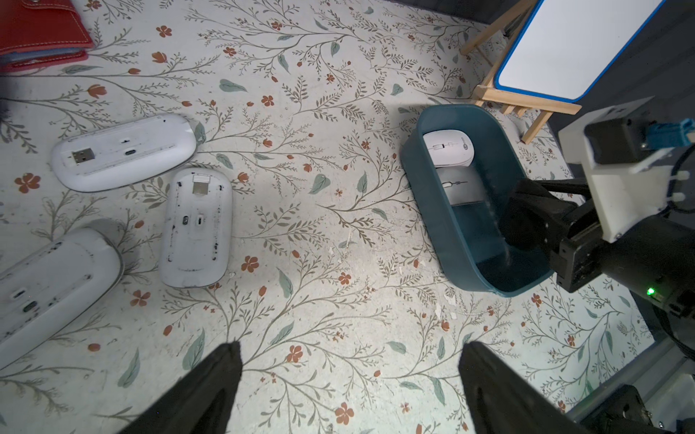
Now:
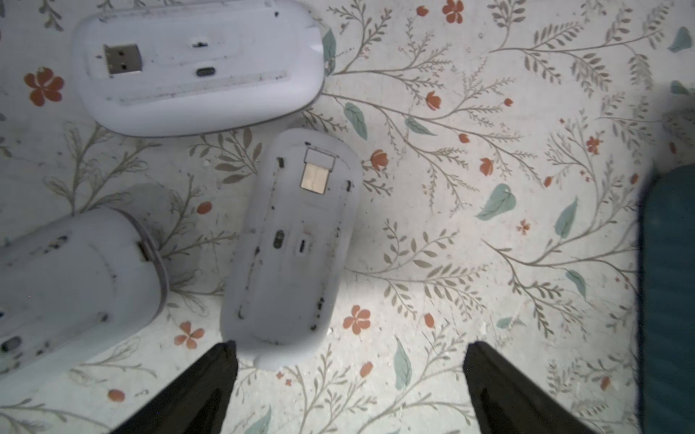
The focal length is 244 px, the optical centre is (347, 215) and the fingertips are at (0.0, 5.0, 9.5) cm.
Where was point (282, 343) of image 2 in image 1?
[197, 270]
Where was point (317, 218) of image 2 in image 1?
[205, 205]
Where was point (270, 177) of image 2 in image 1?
[175, 191]
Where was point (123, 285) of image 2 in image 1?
[97, 258]
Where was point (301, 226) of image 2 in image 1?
[197, 211]
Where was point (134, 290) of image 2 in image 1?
[104, 260]
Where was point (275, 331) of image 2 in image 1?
[191, 264]
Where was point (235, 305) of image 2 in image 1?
[165, 256]
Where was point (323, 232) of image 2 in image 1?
[210, 212]
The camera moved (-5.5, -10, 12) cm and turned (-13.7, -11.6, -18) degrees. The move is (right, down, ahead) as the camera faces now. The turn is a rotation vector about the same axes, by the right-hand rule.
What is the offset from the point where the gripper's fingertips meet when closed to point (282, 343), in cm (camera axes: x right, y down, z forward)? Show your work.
Match in image 1: (197, 270)
Lens distortion: small
Corrected for the turn = (197, 270) rotated by (13.7, 11.6, 18) degrees = (258, 172)
Shift in y = 172 - 343 = -171 px
Pixels from centre = 172 - 215 = -43 px
Depth = (focal length * move down - pixels from centre * move ahead) / shift = (244 * (-10) - (-43) * 12) / (-171) = (-2440 - (-516)) / (-171) = -1924 / (-171) = 11.3 cm
Right of the camera ≈ -3.0 cm
Down from the camera ≈ 5.5 cm
Offset = (right, down, depth) - fingertips = (-3.0, 5.5, 11.3) - (0.0, 5.0, 9.5) = (-3.0, 0.5, 1.8) cm
Between the fingers? maybe
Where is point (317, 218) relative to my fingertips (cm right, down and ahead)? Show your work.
Match in image 1: (205, 205)
Lens distortion: small
Corrected for the turn = (205, 205) rotated by (13.7, 11.6, 18) degrees = (277, 114)
Shift in y = 114 - 218 = -104 px
Pixels from centre = 114 - 215 = -101 px
Depth = (focal length * move down - pixels from centre * move ahead) / shift = (244 * (-10) - (-101) * 12) / (-104) = (-2440 - (-1212)) / (-104) = -1228 / (-104) = 11.8 cm
Right of the camera = (x - centre x) * depth / focal length = (317 - 347) * 11.8 / 244 = -1.5 cm
Down from the camera = (y - centre y) * depth / focal length = (218 - 215) * 11.8 / 244 = 0.1 cm
Offset = (right, down, depth) - fingertips = (-1.5, 0.1, 11.8) - (0.0, 5.0, 9.5) = (-1.5, -4.9, 2.3) cm
Between the fingers? no
